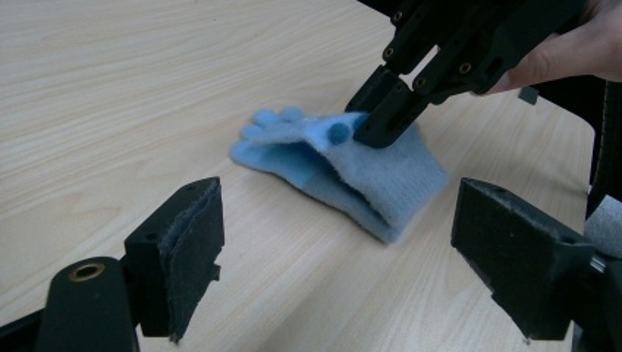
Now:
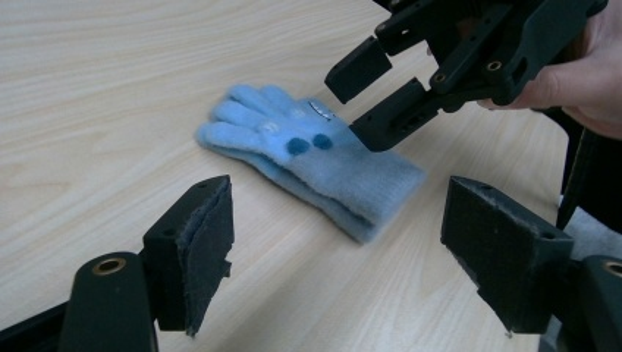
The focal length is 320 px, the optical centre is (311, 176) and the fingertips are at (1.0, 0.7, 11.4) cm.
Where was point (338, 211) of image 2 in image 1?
[362, 214]
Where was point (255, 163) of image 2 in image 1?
[284, 174]
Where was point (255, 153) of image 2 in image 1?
[283, 164]
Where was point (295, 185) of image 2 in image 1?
[321, 192]
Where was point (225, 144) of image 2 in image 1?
[254, 159]
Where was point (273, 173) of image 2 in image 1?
[301, 183]
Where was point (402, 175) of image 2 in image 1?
[423, 177]
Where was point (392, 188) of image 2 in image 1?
[416, 189]
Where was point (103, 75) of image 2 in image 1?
[142, 109]
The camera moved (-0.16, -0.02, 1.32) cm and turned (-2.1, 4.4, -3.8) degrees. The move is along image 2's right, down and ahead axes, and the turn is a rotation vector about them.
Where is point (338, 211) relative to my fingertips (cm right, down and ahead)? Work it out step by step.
Same point in image 1: (362, 214)
Lens distortion: small
With the camera's turn undone = (362, 214) rotated by (2.1, -4.4, 3.8) degrees = (335, 204)
Disparity in y = 204 - 211 = -7 px, too small to triangulate
Estimated depth ≈ 18.1 cm
Right of the camera = (x - centre x) · depth / focal length = (338 - 311) · 18.1 / 320 = 1.5 cm
Down from the camera = (y - centre y) · depth / focal length = (211 - 176) · 18.1 / 320 = 2.0 cm
From the fingertips = (right, down, depth) - fingertips = (1.5, 2.0, 18.1) - (1.0, 0.7, 11.4) = (0.5, 1.3, 6.7) cm
Would the fingertips close on that exact spot? no
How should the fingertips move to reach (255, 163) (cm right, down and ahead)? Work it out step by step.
Same point in image 1: (284, 174)
Lens distortion: small
With the camera's turn undone = (284, 174) rotated by (2.1, -4.4, 3.8) degrees = (260, 160)
Disparity in x = 260 - 255 = 5 px, too small to triangulate
Estimated depth ≈ 18.8 cm
Right of the camera = (x - centre x) · depth / focal length = (255 - 311) · 18.8 / 320 = -3.3 cm
Down from the camera = (y - centre y) · depth / focal length = (163 - 176) · 18.8 / 320 = -0.8 cm
From the fingertips = (right, down, depth) - fingertips = (-3.3, -0.8, 18.8) - (1.0, 0.7, 11.4) = (-4.3, -1.5, 7.4) cm
Would the fingertips close on that exact spot? no
